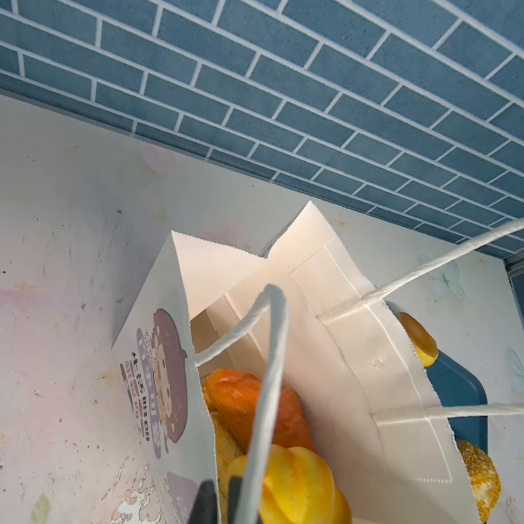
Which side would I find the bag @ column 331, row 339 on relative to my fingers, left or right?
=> Right, judging by the image.
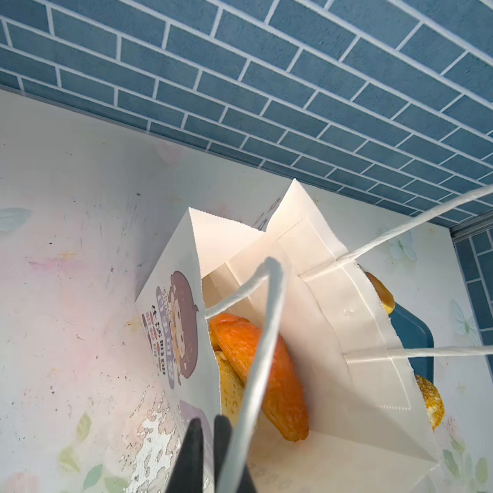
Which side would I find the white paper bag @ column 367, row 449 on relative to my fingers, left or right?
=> Right, judging by the image.
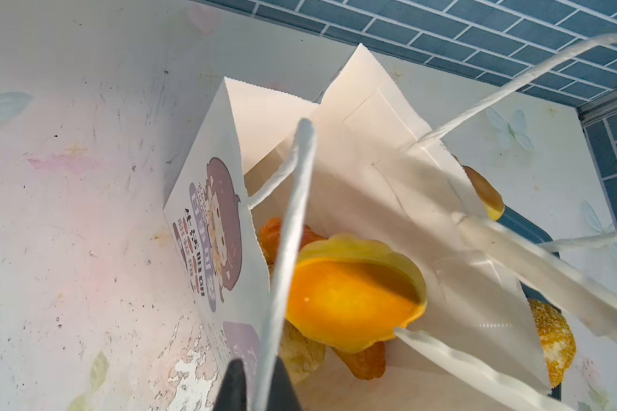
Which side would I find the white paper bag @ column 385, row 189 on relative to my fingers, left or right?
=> Right, judging by the image.
